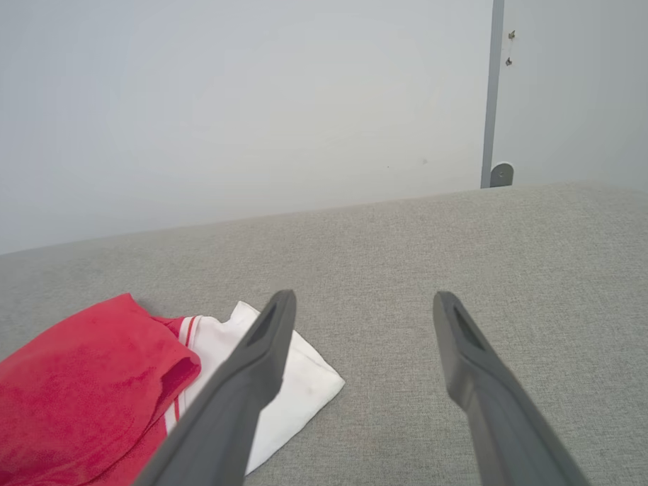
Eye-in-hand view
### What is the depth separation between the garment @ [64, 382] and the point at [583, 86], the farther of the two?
approximately 0.282 m

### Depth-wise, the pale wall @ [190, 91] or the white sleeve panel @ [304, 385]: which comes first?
the white sleeve panel

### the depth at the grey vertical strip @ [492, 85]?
approximately 0.541 m

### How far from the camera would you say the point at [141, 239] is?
approximately 0.506 m

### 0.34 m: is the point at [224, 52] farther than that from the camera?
yes

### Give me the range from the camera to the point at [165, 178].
approximately 0.670 m

